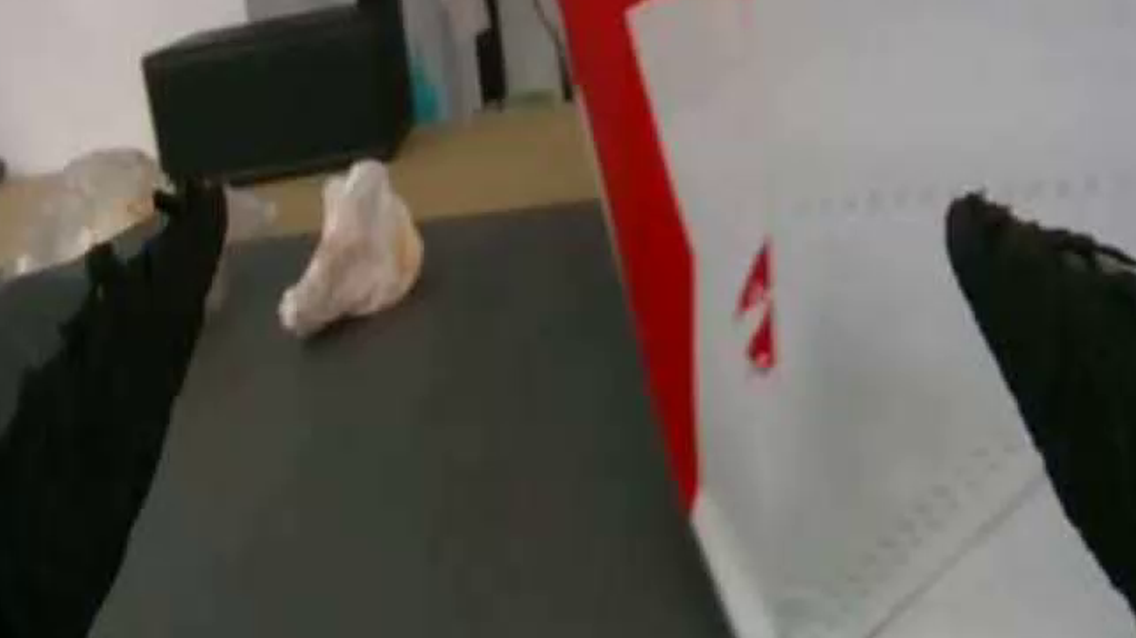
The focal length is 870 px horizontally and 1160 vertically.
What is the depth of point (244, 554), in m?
0.300
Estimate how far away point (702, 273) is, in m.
0.201
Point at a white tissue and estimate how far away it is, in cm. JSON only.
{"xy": [364, 267], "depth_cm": 44.5}
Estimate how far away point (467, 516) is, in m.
0.297
